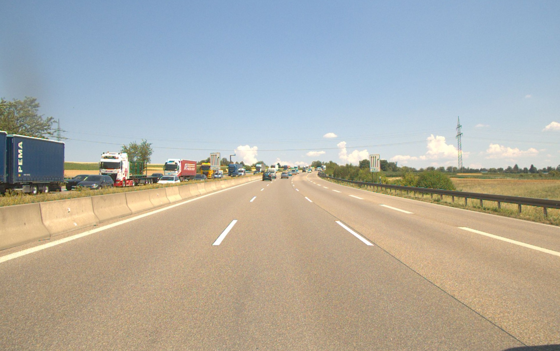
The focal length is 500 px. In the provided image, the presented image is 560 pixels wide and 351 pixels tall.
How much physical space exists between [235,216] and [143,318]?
13375 mm

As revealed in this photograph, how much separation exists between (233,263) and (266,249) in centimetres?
188

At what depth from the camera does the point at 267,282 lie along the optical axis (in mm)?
7226

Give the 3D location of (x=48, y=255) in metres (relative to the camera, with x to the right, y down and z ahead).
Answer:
(-4.38, 1.44, 9.38)

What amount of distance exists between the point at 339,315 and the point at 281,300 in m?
0.87

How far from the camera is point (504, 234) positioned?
1344cm

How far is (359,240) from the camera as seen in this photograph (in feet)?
39.6

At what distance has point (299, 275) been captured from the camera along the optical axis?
7.85m

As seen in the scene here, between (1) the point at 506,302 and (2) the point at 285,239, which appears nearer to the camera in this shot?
(1) the point at 506,302

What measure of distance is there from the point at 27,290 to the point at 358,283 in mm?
4574

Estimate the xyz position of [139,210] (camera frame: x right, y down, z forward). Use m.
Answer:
(-5.68, 1.37, 20.06)

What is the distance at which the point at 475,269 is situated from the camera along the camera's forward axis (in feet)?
28.0

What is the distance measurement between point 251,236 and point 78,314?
7230 mm

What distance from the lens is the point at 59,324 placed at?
5075 mm

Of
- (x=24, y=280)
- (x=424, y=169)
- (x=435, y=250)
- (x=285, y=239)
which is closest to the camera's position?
(x=24, y=280)

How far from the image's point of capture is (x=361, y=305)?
19.9 feet

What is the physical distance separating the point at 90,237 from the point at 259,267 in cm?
585

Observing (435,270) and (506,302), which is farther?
(435,270)

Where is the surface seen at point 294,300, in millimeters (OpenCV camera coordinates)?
(187, 1487, 6206)

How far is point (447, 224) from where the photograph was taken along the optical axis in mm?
16318

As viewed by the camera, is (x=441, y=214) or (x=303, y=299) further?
(x=441, y=214)

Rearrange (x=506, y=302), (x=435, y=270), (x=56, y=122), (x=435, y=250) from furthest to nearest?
1. (x=56, y=122)
2. (x=435, y=250)
3. (x=435, y=270)
4. (x=506, y=302)

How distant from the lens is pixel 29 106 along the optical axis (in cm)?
7228
